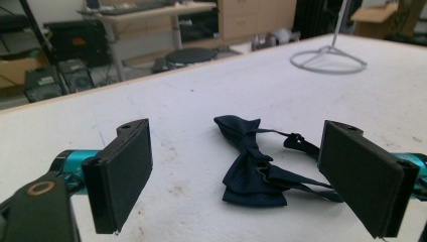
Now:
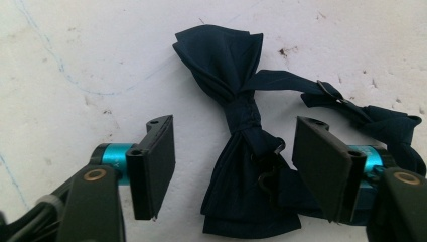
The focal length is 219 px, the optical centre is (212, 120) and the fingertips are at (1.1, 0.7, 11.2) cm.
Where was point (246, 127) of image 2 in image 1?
[250, 147]
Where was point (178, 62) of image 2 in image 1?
[215, 131]
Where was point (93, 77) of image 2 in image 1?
[167, 135]
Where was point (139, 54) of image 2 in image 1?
[194, 128]
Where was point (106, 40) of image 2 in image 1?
[177, 123]
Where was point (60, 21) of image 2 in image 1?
[156, 115]
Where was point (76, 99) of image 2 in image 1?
[156, 143]
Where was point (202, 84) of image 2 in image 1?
[226, 134]
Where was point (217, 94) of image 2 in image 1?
[234, 138]
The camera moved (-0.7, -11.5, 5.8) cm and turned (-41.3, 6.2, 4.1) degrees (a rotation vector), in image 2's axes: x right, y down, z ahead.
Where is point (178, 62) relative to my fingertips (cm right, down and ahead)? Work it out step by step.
Match in image 1: (215, 131)
Lens distortion: small
With the camera's turn undone = (215, 131) rotated by (41.3, -6.2, -4.1) degrees = (182, -53)
Shift in y = -53 - 62 = -115 px
Pixels from centre = -53 - 120 = -173 px
Depth = (focal length * move down - pixels from centre * move ahead) / shift = (219 * (-11.5) - (-173) * 5.8) / (-115) = (-2518.5 - (-1003.4)) / (-115) = -1515.1 / (-115) = 13.2 cm
Right of the camera = (x - centre x) * depth / focal length = (178 - 212) * 13.2 / 219 = -2.0 cm
Down from the camera = (y - centre y) * depth / focal length = (62 - 120) * 13.2 / 219 = -3.5 cm
Offset = (right, down, depth) - fingertips = (-2.0, -3.5, 13.2) - (1.1, 0.7, 11.2) = (-3.1, -4.2, 2.0) cm
Between the fingers? no
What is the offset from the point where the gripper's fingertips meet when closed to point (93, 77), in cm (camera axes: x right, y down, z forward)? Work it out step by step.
Match in image 1: (167, 135)
Lens distortion: small
With the camera's turn undone = (167, 135) rotated by (41.3, -6.2, -4.1) degrees = (120, -44)
Shift in y = -44 - 77 = -121 px
Pixels from centre = -44 - 120 = -164 px
Depth = (focal length * move down - pixels from centre * move ahead) / shift = (219 * (-11.5) - (-164) * 5.8) / (-121) = (-2518.5 - (-951.2)) / (-121) = -1567.3 / (-121) = 13.0 cm
Right of the camera = (x - centre x) * depth / focal length = (93 - 212) * 13.0 / 219 = -7.1 cm
Down from the camera = (y - centre y) * depth / focal length = (77 - 120) * 13.0 / 219 = -2.6 cm
Offset = (right, down, depth) - fingertips = (-7.1, -2.6, 13.0) - (1.1, 0.7, 11.2) = (-8.2, -3.3, 1.8) cm
Between the fingers? no
